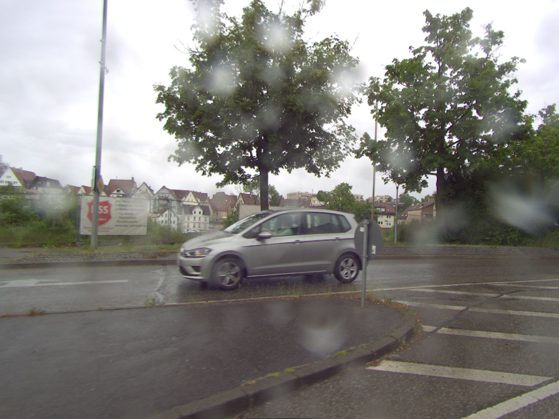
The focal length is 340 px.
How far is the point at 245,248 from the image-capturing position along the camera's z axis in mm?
6756

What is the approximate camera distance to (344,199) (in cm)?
7591

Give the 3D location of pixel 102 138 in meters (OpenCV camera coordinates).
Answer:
(-5.06, -1.95, 9.92)

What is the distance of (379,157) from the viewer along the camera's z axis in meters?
17.6

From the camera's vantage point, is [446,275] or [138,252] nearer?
[446,275]

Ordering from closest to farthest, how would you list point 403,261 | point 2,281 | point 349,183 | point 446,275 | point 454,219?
point 2,281, point 446,275, point 403,261, point 454,219, point 349,183

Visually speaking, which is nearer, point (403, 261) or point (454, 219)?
point (403, 261)

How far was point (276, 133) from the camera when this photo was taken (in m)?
10.6

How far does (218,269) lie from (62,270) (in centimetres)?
392

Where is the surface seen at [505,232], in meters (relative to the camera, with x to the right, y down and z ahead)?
(10.21, 0.98, 15.45)

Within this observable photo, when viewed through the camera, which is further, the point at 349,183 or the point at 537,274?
the point at 349,183

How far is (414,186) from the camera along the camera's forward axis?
1914 cm

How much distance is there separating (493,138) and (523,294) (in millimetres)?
10001

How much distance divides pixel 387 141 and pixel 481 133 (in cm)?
425

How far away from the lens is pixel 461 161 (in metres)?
15.1

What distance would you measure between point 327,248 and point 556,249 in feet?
46.0

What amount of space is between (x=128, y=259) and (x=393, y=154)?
14.1 metres

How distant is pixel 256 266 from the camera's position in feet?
22.2

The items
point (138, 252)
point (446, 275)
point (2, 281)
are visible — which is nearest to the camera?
point (2, 281)

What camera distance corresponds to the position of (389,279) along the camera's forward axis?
793cm

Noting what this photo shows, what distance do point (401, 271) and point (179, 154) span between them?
743 cm

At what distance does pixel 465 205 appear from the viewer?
1591 centimetres

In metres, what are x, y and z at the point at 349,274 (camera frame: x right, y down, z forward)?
(1.64, 1.46, 8.02)
